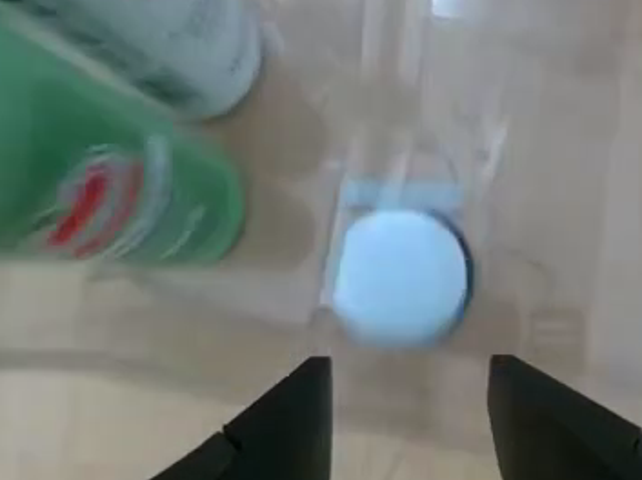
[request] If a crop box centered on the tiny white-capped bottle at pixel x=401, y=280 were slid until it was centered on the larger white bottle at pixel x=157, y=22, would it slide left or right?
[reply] left
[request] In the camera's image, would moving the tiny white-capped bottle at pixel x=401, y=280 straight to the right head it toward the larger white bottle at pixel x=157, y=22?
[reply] no
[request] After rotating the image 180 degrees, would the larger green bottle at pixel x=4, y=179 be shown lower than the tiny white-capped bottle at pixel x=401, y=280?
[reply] yes
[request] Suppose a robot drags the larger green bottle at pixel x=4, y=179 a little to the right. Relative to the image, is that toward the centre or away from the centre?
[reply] toward the centre
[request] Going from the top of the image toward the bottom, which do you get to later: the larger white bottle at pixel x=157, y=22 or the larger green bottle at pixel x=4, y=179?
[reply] the larger green bottle
